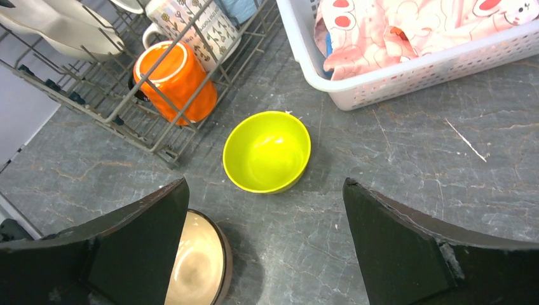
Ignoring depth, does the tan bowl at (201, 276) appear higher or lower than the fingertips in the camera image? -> In the camera image, the tan bowl at (201, 276) appears lower than the fingertips.
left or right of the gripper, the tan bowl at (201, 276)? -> Left for the tan bowl at (201, 276).
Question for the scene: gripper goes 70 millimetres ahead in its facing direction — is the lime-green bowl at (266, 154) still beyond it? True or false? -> true
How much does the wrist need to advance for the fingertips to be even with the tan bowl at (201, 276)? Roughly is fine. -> Roughly 13 millimetres ahead of the tips.
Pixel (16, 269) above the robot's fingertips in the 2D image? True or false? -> False.
